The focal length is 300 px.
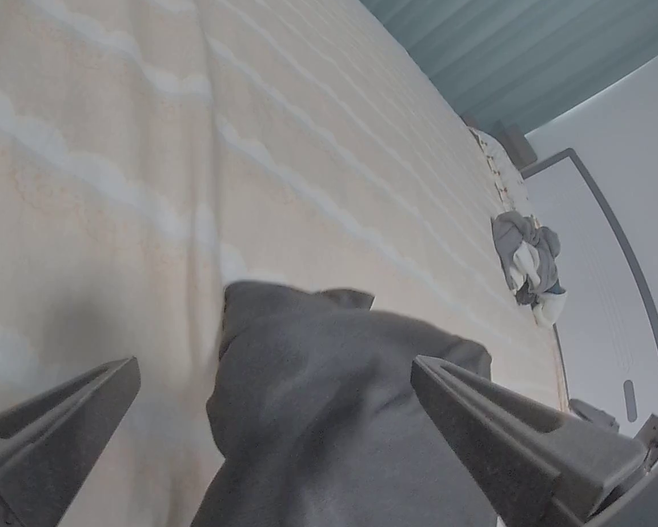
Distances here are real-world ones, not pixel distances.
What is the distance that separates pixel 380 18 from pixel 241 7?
138.7 centimetres

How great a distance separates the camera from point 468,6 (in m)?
1.071

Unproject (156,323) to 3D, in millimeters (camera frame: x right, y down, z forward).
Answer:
(-63, 24, 99)

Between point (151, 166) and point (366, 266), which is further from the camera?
point (366, 266)

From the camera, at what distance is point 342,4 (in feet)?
1.939

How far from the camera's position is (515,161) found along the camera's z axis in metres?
1.552

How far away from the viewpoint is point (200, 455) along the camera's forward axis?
0.096 meters

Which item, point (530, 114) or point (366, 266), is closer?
point (366, 266)

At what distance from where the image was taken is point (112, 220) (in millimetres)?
94

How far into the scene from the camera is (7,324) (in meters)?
0.058

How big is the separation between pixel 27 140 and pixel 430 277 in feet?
1.072

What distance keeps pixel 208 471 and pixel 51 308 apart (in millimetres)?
82

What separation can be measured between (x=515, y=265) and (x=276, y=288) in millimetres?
684

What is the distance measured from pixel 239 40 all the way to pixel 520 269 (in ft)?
2.323

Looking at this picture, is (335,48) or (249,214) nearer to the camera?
(249,214)

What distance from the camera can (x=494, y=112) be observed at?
1559 mm

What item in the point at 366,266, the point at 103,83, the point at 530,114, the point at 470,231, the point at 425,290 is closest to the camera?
the point at 103,83

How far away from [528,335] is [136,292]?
0.845m

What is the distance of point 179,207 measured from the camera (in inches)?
4.65

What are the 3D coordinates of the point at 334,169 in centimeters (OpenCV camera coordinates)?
(0.6, -7.5, 23.3)

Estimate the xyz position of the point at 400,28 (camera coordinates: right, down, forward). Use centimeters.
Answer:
(40.8, -114.7, 121.1)

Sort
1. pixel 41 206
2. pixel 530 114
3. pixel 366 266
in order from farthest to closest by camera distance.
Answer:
pixel 530 114, pixel 366 266, pixel 41 206

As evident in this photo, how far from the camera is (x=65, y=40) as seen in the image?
8.2cm
